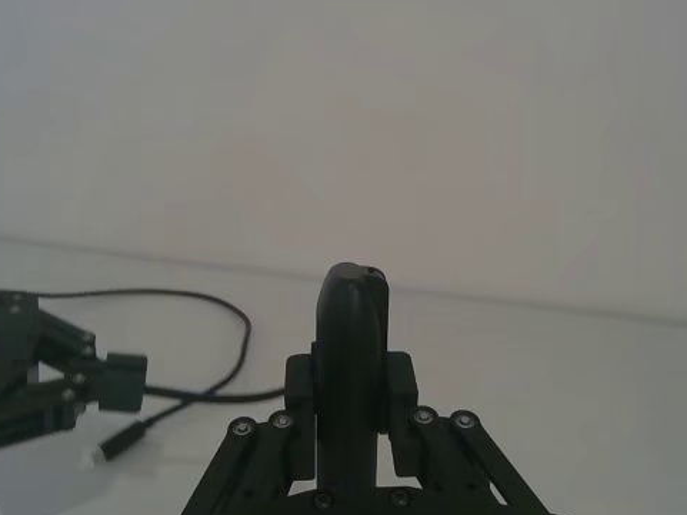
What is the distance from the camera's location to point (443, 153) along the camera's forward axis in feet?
1.583

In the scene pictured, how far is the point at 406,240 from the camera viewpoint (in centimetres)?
52.7

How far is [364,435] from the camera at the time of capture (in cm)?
15.8

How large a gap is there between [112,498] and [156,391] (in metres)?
0.084

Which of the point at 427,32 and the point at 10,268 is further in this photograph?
the point at 10,268

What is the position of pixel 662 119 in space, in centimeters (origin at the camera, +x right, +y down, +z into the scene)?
(24.6, -10.7, 44.0)

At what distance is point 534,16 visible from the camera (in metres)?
0.424

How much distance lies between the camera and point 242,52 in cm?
47.3

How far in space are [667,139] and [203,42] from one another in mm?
385

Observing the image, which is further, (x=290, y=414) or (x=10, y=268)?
(x=10, y=268)

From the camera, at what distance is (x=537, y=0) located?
41.9 cm

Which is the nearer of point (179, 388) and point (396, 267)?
point (179, 388)

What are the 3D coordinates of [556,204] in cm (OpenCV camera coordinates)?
(18.2, -4.5, 48.5)

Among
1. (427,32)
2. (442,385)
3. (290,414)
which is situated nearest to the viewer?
(290,414)

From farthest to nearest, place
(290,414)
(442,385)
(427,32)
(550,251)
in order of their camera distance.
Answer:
(550,251) → (427,32) → (442,385) → (290,414)

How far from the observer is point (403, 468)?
0.148 meters

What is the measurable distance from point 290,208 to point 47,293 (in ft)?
0.731

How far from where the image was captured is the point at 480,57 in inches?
17.42

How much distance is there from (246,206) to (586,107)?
1.011 feet

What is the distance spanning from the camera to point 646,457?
322mm

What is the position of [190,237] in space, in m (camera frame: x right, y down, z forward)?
(-0.157, -0.020, 0.573)

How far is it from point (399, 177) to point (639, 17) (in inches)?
8.41

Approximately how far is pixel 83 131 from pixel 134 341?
0.237 m
